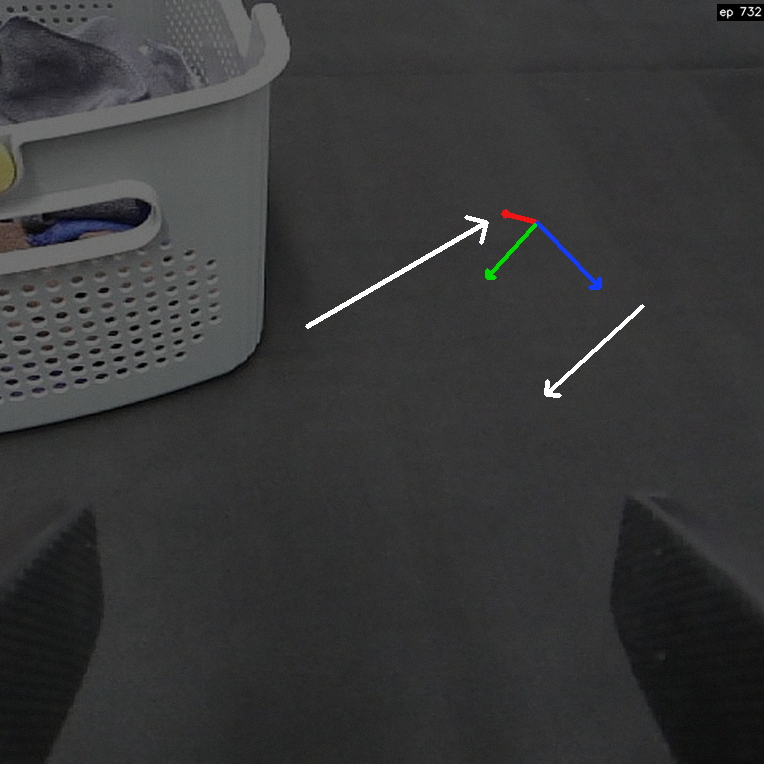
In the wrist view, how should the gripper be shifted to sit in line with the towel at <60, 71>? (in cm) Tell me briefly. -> 17.2 centimetres left and 5.9 centimetres up.
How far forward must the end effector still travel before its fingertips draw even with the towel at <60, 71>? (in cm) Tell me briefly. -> 40.2 centimetres along the approach axis.
